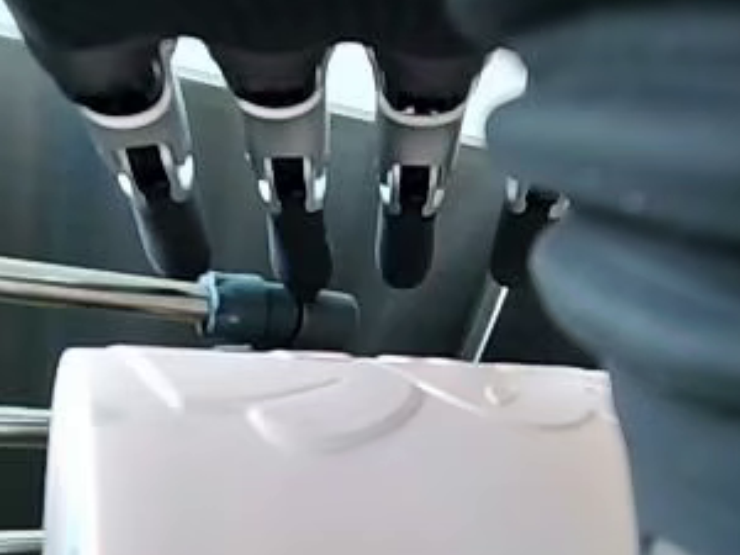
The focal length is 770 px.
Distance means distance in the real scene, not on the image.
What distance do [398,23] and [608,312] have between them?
0.05 meters

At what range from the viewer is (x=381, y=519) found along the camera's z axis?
0.279ft

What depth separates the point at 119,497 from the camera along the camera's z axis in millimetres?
78

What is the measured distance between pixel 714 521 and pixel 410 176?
0.385 ft

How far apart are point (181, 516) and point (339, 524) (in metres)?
0.02

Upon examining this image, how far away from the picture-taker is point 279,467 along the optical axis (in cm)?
8.6

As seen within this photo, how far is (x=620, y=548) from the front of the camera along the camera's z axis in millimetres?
93

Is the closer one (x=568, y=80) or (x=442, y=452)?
(x=568, y=80)

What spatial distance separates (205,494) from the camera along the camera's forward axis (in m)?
0.08

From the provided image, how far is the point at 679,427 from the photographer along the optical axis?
5.9 centimetres

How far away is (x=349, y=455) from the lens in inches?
3.48

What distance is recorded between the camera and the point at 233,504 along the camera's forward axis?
0.266 feet

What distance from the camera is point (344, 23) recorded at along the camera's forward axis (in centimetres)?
10.1

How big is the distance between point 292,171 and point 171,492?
9.2 cm

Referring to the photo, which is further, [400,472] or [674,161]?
[400,472]

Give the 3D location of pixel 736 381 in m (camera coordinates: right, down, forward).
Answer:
(0.026, 0.007, 0.054)

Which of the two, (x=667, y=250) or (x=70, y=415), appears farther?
(x=70, y=415)

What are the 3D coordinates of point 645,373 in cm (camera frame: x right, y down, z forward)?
(2.2, 0.8, 6.0)

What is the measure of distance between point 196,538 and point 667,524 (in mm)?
46

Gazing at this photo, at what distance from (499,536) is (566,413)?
0.02 m

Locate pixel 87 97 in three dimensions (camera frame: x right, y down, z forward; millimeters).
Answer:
(-47, -28, 137)
